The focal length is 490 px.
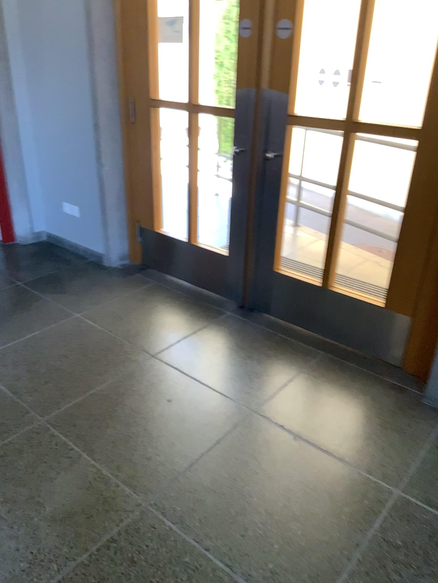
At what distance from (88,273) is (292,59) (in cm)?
207

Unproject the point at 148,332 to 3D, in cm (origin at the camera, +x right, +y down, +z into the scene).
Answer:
(-41, 28, 289)

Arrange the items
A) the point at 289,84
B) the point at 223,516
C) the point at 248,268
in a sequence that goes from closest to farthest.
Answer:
the point at 223,516
the point at 289,84
the point at 248,268

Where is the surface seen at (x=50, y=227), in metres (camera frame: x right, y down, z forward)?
(-1.43, -0.49, 4.14)

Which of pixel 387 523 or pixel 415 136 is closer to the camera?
pixel 387 523

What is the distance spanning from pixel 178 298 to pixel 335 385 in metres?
1.27

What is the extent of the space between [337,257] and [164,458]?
241 centimetres

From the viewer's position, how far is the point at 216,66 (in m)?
2.76

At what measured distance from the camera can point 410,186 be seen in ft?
7.48

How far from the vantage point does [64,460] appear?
6.50 feet

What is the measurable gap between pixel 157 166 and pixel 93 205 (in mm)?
619

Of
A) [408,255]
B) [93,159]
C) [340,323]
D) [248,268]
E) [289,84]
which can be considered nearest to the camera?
[408,255]

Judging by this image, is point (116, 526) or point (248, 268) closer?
point (116, 526)

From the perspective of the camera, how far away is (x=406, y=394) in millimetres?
2438

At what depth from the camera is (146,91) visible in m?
3.19

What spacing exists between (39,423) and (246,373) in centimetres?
104

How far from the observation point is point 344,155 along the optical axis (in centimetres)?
244

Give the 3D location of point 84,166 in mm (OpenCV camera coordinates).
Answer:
(-979, -872, 3564)

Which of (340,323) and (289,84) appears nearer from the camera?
(289,84)

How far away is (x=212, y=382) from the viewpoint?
2475 mm

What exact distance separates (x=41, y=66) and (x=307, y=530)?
3461 millimetres

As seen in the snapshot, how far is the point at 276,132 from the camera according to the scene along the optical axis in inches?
104

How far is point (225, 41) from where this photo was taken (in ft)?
8.72
